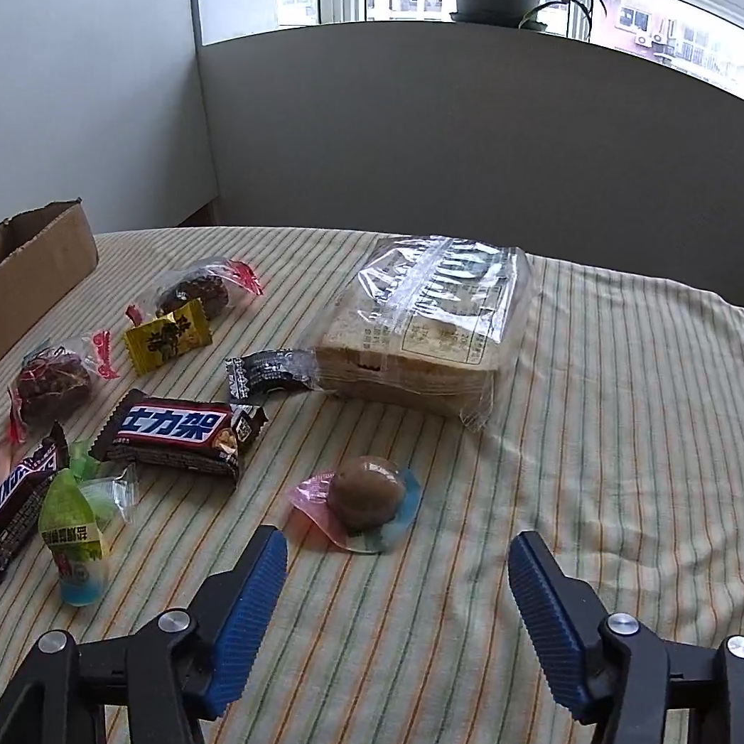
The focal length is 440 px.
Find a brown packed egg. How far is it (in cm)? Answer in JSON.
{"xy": [364, 492], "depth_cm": 15.2}
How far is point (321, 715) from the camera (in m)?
0.112
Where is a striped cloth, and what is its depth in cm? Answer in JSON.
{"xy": [676, 438], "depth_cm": 18.1}
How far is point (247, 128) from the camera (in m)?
0.613
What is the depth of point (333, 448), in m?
0.181
